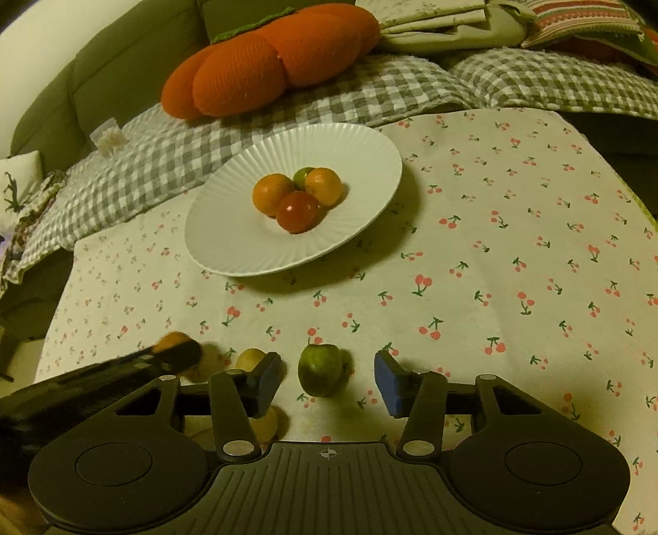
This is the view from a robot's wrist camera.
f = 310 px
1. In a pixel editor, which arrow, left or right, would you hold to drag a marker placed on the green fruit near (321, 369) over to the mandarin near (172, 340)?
Left
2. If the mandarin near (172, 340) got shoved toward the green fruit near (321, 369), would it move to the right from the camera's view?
Yes
